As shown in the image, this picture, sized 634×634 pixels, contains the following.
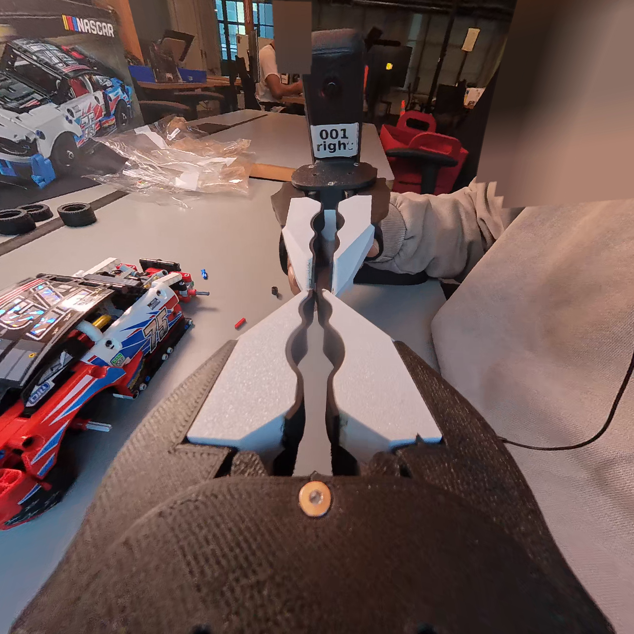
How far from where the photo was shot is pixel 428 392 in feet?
0.252

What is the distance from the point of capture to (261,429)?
2.61 inches

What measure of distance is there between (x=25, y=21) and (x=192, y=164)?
0.267 meters

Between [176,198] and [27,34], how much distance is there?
282 mm

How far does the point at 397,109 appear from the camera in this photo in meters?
4.571

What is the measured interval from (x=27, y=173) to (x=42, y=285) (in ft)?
1.398

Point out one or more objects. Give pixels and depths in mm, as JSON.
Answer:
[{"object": "set box", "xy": [58, 92], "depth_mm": 454}, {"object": "grey worktop", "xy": [223, 232], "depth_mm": 444}, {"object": "beige sleeve", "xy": [435, 232], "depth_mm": 329}]

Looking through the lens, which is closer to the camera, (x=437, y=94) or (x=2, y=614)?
(x=2, y=614)

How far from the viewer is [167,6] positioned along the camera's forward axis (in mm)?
3756

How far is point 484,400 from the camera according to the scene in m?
0.211

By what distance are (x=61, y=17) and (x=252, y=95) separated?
8.692ft

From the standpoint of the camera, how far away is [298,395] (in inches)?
2.98

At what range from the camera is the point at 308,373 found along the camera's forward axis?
0.815ft

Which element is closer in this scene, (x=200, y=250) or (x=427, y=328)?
(x=427, y=328)

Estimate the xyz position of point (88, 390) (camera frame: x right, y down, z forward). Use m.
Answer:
(-0.149, 0.048, 0.173)

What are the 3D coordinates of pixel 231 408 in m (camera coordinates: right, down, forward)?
(-0.023, 0.025, 0.072)

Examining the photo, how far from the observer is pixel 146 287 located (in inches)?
10.29

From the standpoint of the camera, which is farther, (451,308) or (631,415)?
(451,308)
